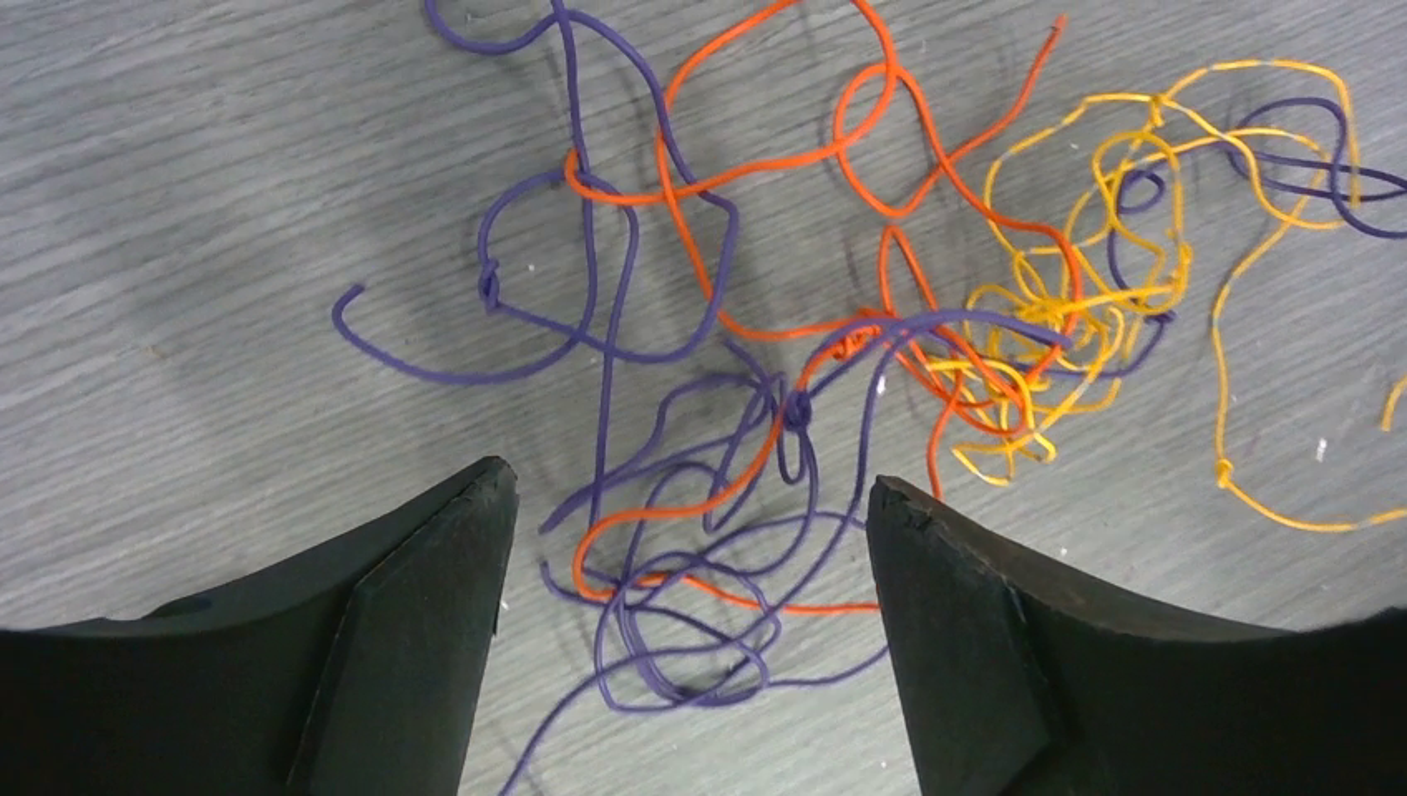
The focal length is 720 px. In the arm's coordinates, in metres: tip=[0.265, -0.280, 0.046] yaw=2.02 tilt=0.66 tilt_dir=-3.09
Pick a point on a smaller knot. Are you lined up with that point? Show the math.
Smaller knot: at (798, 402)
Spot straight below the gripper: (651, 438)
Offset right in the picture ~ 0.040 m
Offset up in the picture ~ 0.006 m
Picture right, in the arm's axes = (cos(yaw), sin(yaw)) = (cos(2.02), sin(2.02)) = (-0.434, 0.901)
Picture up, in the arm's axes = (-sin(yaw), cos(yaw)) = (-0.901, -0.434)
Move = offset right * picture right + offset up * picture up = 0.040 * (-0.434, 0.901) + 0.006 * (-0.901, -0.434) = (-0.023, 0.033) m
Goal = tip + move = (0.265, -0.280) + (-0.023, 0.033) = (0.242, -0.247) m
Distance to move = sqrt((-0.023)**2 + 0.033**2) = 0.040 m
Lined up (within 0.02 m)? 0.040 >= 0.02, so no
